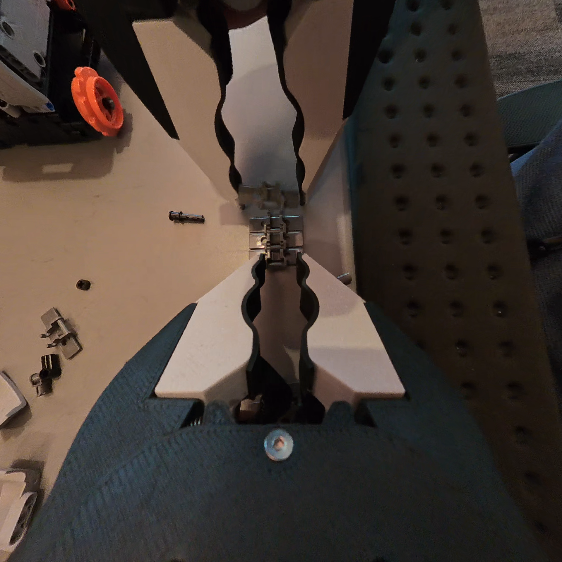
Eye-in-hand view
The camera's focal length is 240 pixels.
Input: For this image, determine the depth of the orange wheel seen at (97, 104).
Output: about 162 millimetres
Input: For this image, determine the depth of the black pin seen at (186, 217).
Output: about 171 millimetres
Input: For this image, determine the depth of the beige table seen at (137, 258).
Output: about 174 millimetres
Input: For this image, determine the depth of the black connector seen at (48, 369).
Output: about 157 millimetres
Input: For this image, determine the depth of point (15, 20).
Output: about 137 millimetres
Input: For this image, determine the depth of point (255, 372).
Output: about 75 millimetres
